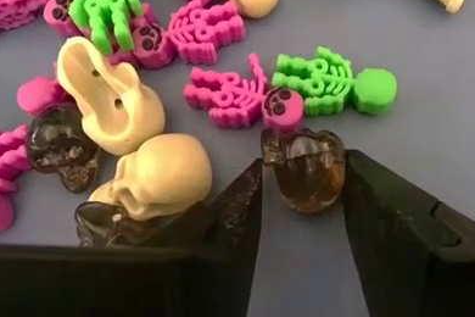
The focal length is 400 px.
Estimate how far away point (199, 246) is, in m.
0.058
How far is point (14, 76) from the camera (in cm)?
12.9
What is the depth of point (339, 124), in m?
0.115
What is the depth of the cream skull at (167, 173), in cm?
10.2
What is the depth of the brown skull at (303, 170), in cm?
10.0
